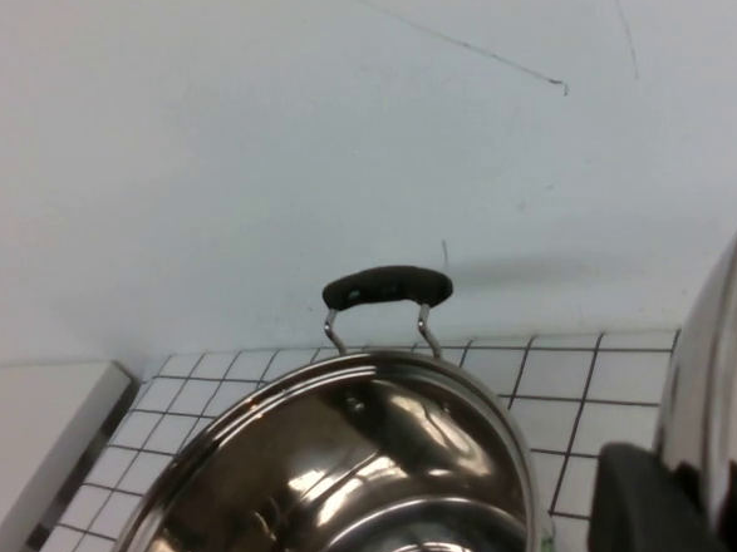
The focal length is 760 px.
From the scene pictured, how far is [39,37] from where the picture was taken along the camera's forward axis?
48.4 centimetres

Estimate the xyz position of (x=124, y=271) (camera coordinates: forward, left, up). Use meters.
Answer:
(0.656, 0.210, 0.004)

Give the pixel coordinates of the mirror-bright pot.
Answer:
[360, 478]

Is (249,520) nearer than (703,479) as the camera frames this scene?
No

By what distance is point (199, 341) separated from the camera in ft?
2.320

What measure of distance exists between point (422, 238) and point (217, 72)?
16.7cm

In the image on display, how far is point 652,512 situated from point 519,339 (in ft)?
1.520

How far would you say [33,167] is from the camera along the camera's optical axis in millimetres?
591

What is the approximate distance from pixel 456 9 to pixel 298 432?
24.5cm

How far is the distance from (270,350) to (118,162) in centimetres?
21.3

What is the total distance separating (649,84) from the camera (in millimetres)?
375

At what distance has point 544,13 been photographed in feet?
1.194

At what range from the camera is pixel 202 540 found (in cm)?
42.1

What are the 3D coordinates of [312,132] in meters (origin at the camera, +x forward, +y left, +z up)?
(0.470, 0.035, 0.088)

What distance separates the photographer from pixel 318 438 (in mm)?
445

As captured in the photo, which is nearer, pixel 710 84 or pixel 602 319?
pixel 710 84

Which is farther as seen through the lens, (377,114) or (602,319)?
(602,319)

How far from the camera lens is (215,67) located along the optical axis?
1.499ft
